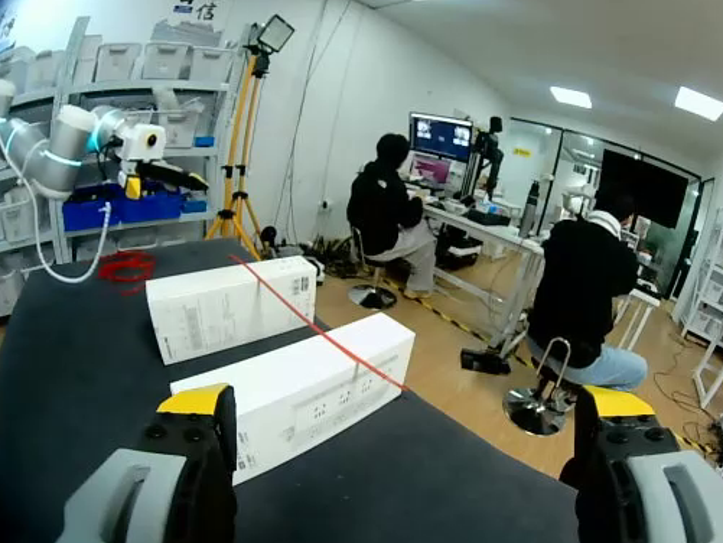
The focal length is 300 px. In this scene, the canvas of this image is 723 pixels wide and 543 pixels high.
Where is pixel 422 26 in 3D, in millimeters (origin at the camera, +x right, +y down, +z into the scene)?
(568, -2757, 2564)

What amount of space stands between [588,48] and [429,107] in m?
2.21

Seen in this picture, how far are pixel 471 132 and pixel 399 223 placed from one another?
3.160ft

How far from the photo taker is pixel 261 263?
480 mm

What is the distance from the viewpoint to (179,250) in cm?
73.5

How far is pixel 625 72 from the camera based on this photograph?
167.4 centimetres

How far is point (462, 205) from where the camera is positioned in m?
1.90

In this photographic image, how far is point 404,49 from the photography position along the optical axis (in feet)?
9.32

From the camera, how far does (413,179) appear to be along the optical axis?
2.48 metres

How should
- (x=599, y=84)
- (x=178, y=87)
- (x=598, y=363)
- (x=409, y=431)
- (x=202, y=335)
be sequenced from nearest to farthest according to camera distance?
(x=409, y=431) < (x=202, y=335) < (x=598, y=363) < (x=178, y=87) < (x=599, y=84)

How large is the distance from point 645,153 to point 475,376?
207.70 inches

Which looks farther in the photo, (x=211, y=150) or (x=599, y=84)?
(x=599, y=84)

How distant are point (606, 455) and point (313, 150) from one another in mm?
2989

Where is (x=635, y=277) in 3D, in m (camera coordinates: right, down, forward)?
(1.101, 0.040, 0.862)

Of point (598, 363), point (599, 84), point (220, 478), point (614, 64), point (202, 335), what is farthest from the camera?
point (599, 84)

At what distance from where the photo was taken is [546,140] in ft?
14.75

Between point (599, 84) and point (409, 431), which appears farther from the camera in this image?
point (599, 84)

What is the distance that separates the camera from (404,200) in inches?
73.34

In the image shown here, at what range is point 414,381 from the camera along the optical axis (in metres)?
1.54

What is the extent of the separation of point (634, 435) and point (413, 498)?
278 mm

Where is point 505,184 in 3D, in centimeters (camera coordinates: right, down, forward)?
(275.6, -169.6, 523.4)

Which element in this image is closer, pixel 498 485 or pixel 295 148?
pixel 498 485

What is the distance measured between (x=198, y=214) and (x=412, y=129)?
186.4 centimetres
